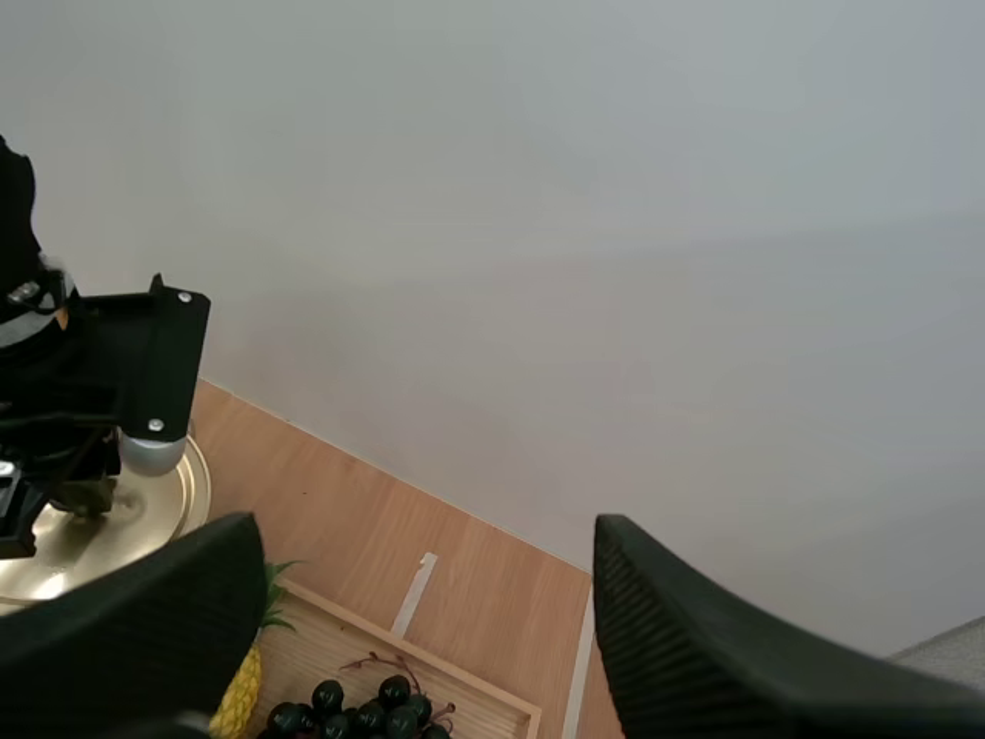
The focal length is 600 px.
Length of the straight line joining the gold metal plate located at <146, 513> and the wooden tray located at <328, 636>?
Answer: I get 0.165 m.
